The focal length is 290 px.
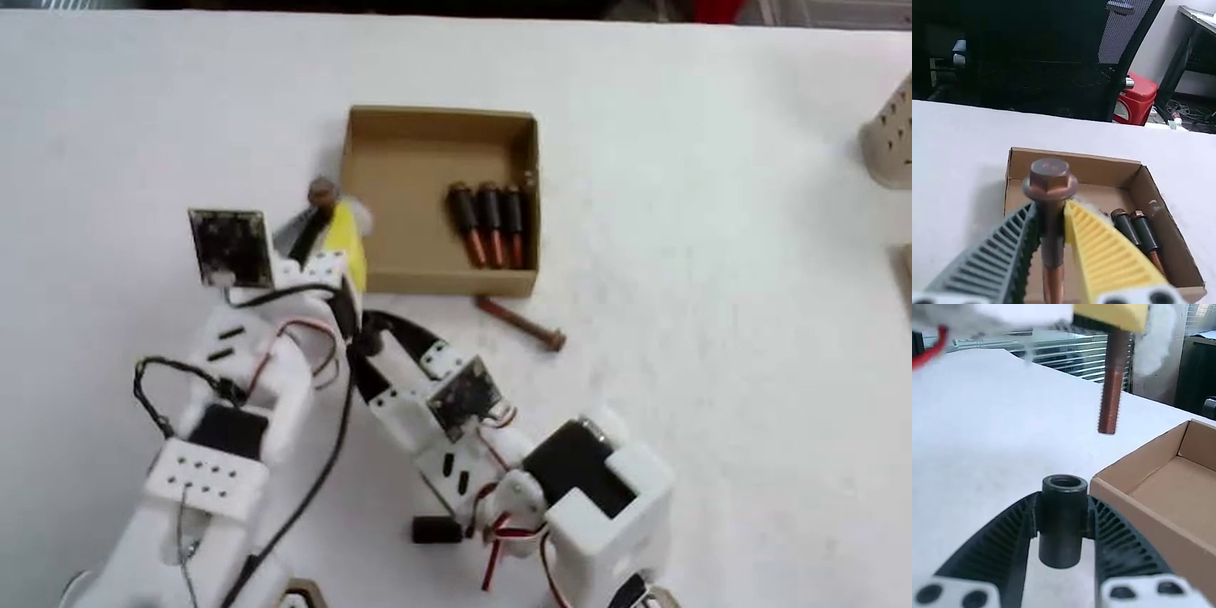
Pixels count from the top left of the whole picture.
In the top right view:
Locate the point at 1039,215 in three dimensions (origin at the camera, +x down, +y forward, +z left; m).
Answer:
(0.027, 0.122, 0.011)

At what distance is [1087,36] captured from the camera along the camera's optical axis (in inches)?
27.48

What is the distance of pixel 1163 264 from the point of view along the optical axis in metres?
0.27

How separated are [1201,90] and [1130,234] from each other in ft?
6.20

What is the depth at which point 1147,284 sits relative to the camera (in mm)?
83

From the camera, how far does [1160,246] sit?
27.4cm

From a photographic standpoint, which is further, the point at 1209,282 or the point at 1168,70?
the point at 1168,70

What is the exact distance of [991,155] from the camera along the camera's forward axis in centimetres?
35.3

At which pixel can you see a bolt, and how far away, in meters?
[1050, 183], 0.113 meters

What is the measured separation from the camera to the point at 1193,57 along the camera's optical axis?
5.327 feet

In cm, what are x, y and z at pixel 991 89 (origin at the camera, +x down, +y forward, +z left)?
(-16.3, 74.7, 18.9)

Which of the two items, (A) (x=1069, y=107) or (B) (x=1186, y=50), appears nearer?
(A) (x=1069, y=107)

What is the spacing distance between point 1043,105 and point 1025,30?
0.676ft

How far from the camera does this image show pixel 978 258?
0.09 meters

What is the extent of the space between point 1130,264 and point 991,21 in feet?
2.19

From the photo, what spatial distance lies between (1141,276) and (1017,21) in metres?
0.67

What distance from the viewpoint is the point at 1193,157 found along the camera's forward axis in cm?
46.3

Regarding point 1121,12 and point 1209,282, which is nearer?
point 1209,282
